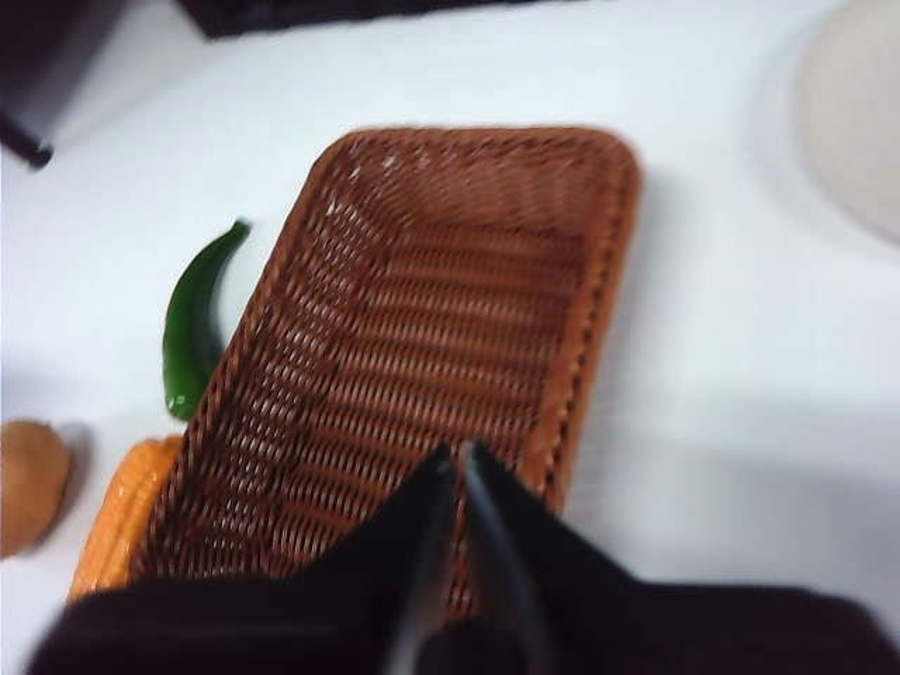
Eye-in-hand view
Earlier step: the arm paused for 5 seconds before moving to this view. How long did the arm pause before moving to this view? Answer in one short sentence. The arm paused for 5 seconds.
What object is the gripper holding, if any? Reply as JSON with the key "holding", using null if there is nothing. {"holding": null}
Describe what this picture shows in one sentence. A gripper is above an empty brown wicker basket on a white surface, with a green pepper, an orange corn cob and a rounded brown item to its left, and part of a pale round object at the right edge.
Along the approach vector, what's the offset from the TCP to the basket at x=436, y=339? Give it in centimeters. Around 23.0cm.
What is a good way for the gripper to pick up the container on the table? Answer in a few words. Pinch it by the rim.
To center the gripper on the basket at x=436, y=339, go left or right? Left.
